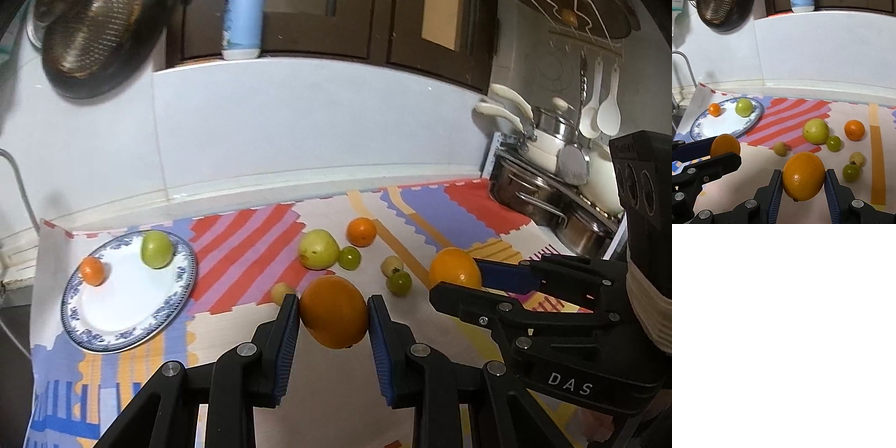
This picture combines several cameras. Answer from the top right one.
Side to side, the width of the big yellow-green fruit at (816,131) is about 50 millimeters.
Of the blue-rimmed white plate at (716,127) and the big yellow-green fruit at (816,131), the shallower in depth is the big yellow-green fruit.
